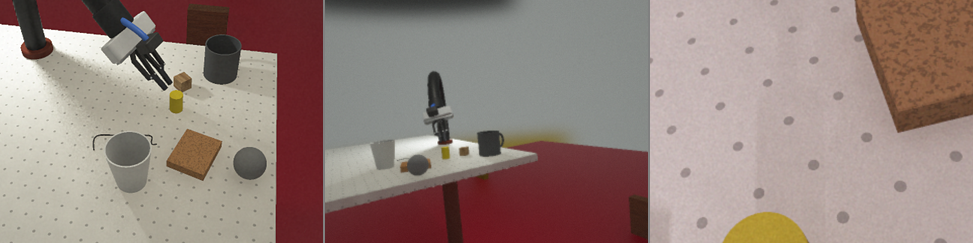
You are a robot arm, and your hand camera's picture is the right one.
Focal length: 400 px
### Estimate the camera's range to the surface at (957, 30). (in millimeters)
Its depth is about 209 millimeters.

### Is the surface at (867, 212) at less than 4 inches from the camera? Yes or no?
No

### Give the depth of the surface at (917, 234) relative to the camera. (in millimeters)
180 millimeters or so.

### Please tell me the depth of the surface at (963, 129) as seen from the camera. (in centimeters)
Depth: 20.3 centimeters.

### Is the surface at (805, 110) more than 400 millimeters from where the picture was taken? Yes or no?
No

